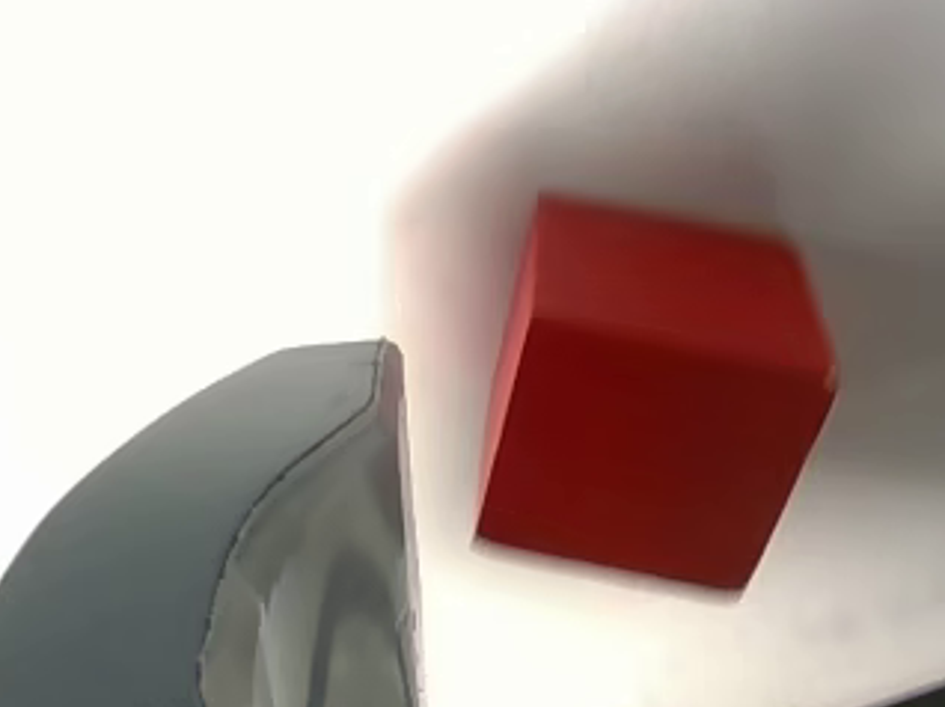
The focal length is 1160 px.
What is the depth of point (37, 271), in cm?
19.8
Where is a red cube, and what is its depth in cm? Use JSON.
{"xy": [670, 372], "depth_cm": 14.8}
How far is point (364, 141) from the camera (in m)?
0.18
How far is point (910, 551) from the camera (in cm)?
20.8
